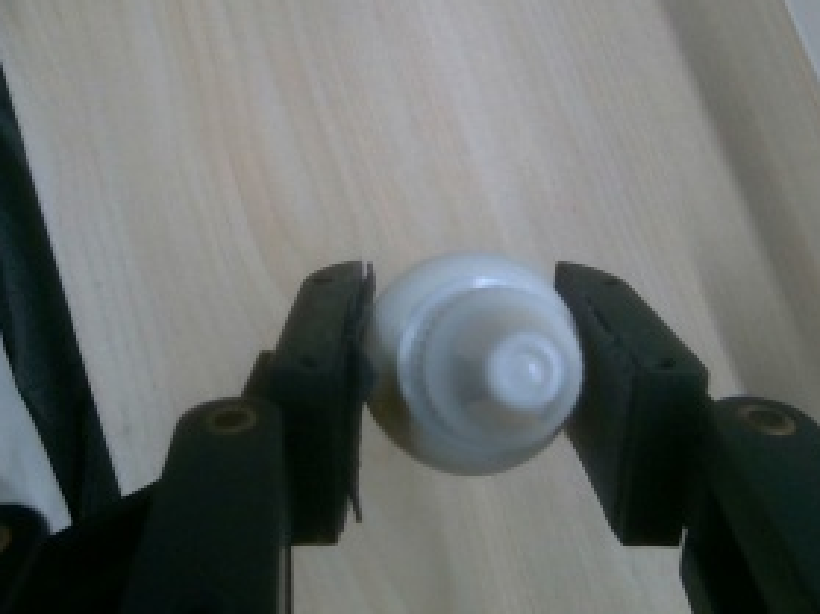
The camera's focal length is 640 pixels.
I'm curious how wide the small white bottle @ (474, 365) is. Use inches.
1.1 inches
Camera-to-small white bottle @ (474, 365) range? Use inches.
3.1 inches
